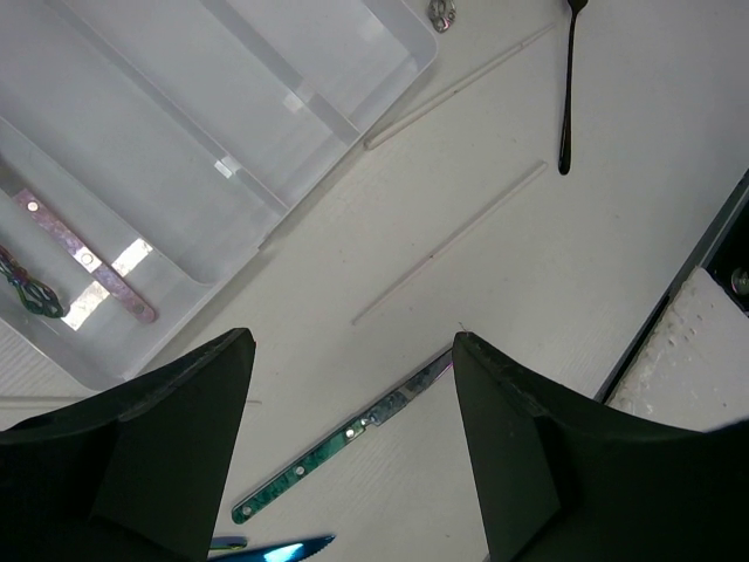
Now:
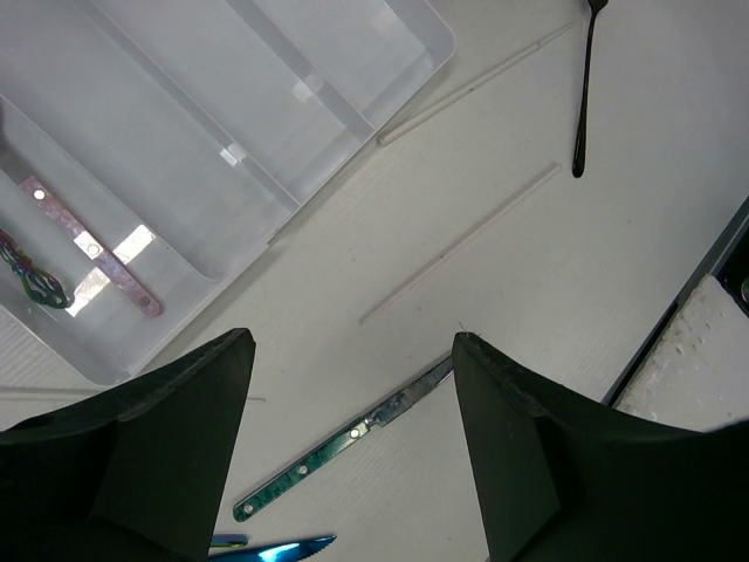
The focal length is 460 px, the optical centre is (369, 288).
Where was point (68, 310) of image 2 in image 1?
[64, 320]
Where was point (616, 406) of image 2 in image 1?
[611, 400]
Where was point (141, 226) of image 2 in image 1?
[134, 235]
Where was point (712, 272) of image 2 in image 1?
[701, 264]
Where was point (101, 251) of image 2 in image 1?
[96, 261]
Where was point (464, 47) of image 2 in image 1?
[447, 50]
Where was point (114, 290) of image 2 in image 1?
[109, 299]
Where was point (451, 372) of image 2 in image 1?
[448, 371]
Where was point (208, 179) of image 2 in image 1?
[199, 187]
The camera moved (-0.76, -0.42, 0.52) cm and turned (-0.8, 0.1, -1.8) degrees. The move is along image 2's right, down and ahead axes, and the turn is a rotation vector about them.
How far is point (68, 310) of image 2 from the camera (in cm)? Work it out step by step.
Same point in image 1: (64, 320)
Lens distortion: small
Corrected for the turn = (64, 320) rotated by (0.8, -0.1, 1.8) degrees = (62, 304)
Parallax in x = 62 − 68 = -6 px, too small to triangulate
Depth ≈ 29.8 cm
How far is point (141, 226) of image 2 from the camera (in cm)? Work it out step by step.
Same point in image 1: (134, 235)
Lens distortion: small
Corrected for the turn = (134, 235) rotated by (0.8, -0.1, 1.8) degrees = (134, 221)
Parallax in x = 134 − 141 = -7 px, too small to triangulate
Depth ≈ 31.2 cm
